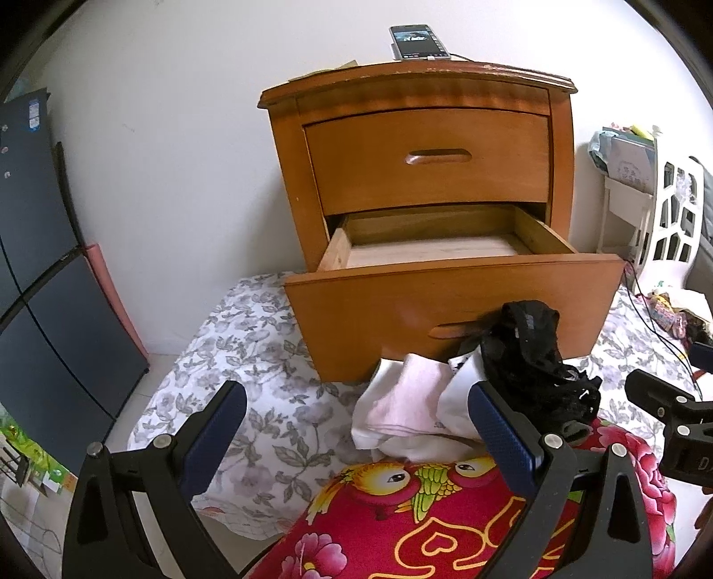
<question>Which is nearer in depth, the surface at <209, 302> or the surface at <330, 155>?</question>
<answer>The surface at <330, 155> is nearer the lens.</answer>
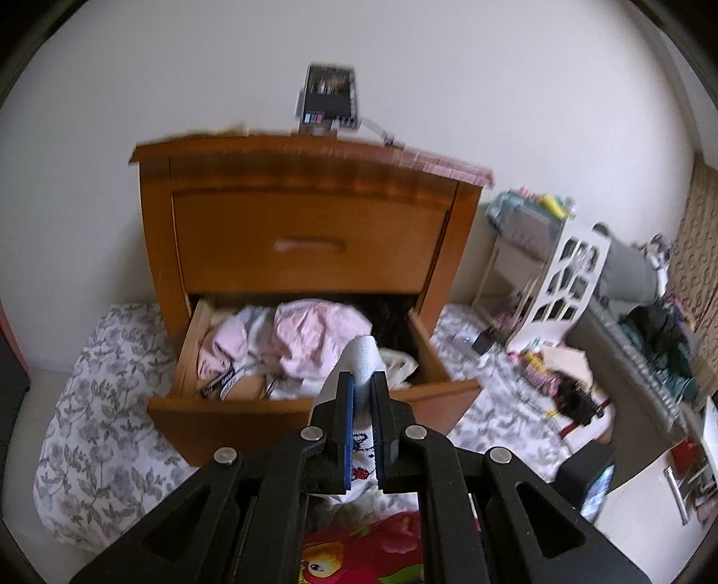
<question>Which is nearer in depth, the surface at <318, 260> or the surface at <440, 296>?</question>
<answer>The surface at <318, 260> is nearer the lens.</answer>
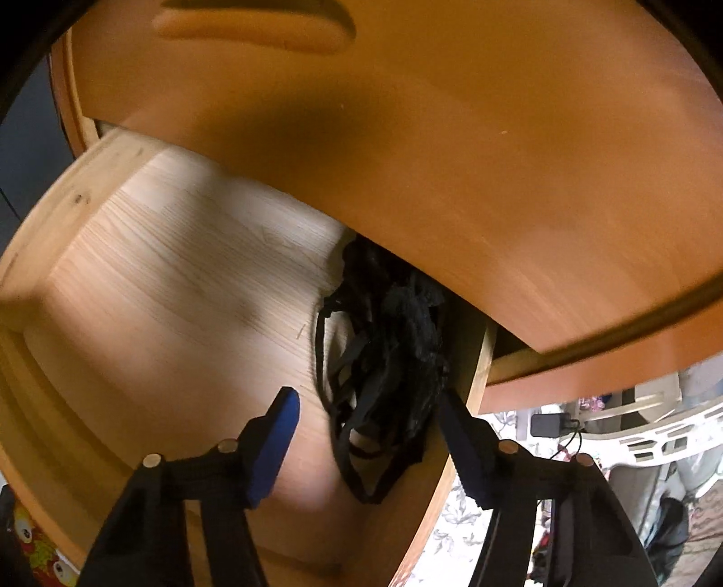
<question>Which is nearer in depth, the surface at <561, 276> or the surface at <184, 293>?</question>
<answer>The surface at <561, 276> is nearer the lens.</answer>
